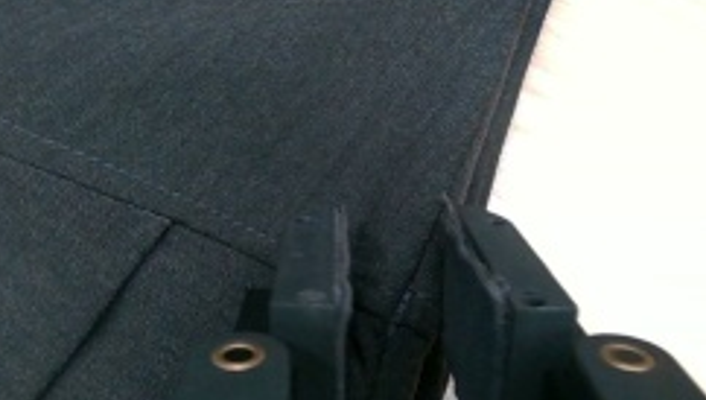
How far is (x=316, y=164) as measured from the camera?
0.420 ft

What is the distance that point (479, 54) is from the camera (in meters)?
0.149

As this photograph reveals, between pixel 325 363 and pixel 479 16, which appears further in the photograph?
pixel 479 16

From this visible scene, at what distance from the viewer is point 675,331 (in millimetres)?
132

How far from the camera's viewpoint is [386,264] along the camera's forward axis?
0.371 ft

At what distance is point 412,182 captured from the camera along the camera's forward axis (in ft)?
0.413

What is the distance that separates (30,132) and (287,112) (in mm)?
51

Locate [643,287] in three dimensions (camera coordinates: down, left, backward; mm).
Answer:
(19, -61, -135)

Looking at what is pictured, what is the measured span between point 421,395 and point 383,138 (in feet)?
0.187

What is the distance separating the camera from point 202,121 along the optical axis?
13.0 cm

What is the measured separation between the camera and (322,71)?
0.144 metres

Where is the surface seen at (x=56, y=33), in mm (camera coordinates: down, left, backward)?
(-36, 65, -137)

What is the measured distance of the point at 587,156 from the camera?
0.147m

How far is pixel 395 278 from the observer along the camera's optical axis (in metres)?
0.111

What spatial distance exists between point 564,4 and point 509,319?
0.383ft

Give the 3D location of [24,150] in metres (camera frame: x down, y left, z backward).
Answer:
(-0.009, 0.063, -0.119)

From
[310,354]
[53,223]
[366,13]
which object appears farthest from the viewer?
[366,13]

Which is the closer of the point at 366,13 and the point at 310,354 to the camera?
the point at 310,354

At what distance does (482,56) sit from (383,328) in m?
0.075

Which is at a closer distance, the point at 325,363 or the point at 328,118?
the point at 325,363

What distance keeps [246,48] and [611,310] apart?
0.097 metres

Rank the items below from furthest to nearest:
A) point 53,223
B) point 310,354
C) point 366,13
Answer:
point 366,13 > point 53,223 > point 310,354

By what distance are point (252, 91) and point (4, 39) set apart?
5.4cm
